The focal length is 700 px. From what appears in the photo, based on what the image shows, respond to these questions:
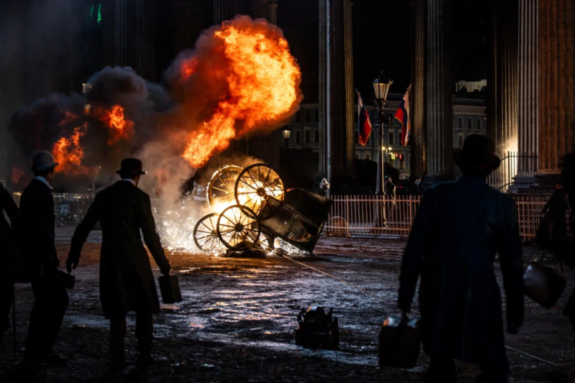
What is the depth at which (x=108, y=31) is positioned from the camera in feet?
164

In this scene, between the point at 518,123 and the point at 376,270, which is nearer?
the point at 376,270

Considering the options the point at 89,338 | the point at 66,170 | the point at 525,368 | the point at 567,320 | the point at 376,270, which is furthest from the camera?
the point at 66,170

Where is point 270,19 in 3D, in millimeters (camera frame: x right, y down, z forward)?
(-677, -6911, 28094)

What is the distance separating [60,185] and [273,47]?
13.7 meters

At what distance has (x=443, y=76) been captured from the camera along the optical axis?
2833 cm

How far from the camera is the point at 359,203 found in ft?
80.8

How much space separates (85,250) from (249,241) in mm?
5182

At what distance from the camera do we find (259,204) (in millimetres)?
15328

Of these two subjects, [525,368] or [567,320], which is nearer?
[525,368]

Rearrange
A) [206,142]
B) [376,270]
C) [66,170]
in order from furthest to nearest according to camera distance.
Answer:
[66,170]
[206,142]
[376,270]

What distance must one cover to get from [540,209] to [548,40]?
4843 mm

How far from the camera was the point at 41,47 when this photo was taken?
43.6 meters

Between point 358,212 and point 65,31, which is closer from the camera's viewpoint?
point 358,212

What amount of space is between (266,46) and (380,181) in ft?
28.6

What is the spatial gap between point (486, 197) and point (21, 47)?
1789 inches

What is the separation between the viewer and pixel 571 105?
776 inches

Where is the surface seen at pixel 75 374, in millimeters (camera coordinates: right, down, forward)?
(-1678, 1447, 5559)

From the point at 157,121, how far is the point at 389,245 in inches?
298

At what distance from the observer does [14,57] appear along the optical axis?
147 ft

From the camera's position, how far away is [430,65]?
94.1 ft

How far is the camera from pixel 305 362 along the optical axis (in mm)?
5973

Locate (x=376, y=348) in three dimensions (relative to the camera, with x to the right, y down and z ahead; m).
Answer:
(0.85, 1.50, 6.73)
